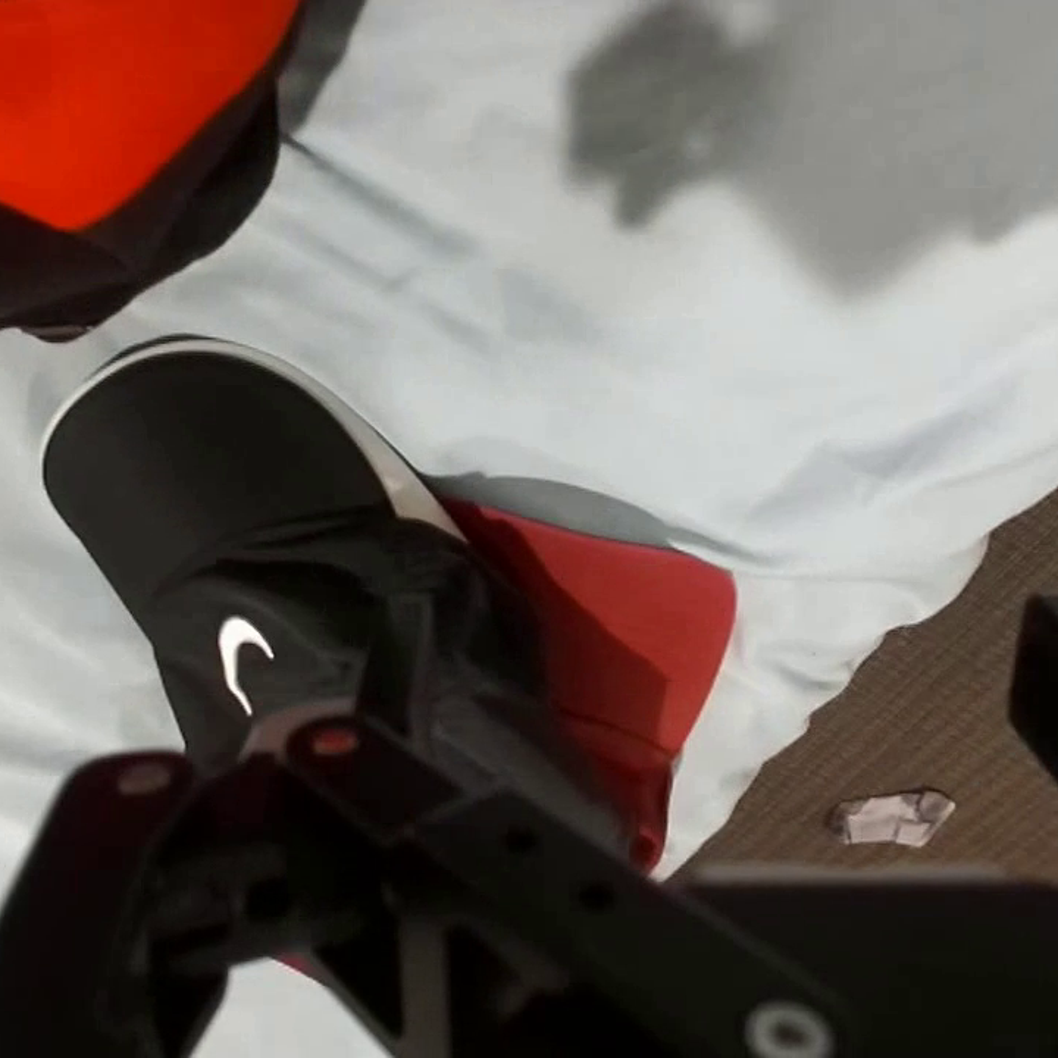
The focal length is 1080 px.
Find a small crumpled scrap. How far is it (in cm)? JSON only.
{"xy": [894, 819], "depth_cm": 156.1}
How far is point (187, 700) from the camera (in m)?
0.35
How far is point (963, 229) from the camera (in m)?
0.31
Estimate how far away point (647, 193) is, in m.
0.31
